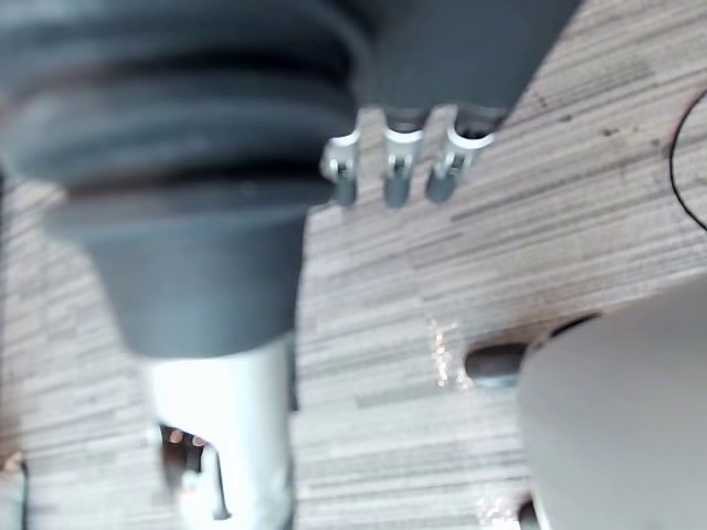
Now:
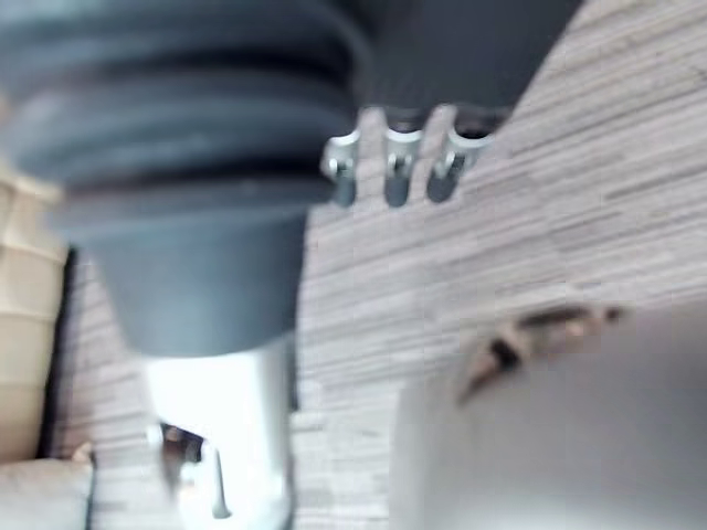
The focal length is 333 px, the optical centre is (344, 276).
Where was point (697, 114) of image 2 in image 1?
[531, 141]
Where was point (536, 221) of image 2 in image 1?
[399, 239]
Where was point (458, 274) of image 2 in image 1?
[337, 287]
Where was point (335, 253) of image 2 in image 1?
hidden
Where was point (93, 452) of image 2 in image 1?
[24, 461]
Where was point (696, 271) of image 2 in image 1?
[516, 285]
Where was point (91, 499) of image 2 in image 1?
[25, 504]
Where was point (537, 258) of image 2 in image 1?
[398, 273]
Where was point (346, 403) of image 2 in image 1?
hidden
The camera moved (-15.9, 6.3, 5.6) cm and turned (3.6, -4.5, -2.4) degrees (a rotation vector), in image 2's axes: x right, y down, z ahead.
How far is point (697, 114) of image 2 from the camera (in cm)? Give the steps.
Match in image 1: (531, 141)
Lens distortion: too large to triangulate
Depth by eye ~ 46.5 cm
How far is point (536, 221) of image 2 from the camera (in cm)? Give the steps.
Match in image 1: (399, 239)
Lens distortion: small
With the camera's turn undone = (399, 239) rotated by (-3.6, 4.5, 2.4) degrees = (427, 263)
Shift in x = 427 - 536 = -109 px
Pixels from centre = 427 - 344 = 83 px
Depth = (focal length * move right - pixels from centre * move ahead) / shift = (333 * (-15.9) - 83 * 5.6) / (-109) = (-5294.7 - 464.8) / (-109) = -5759.5 / (-109) = 52.8 cm
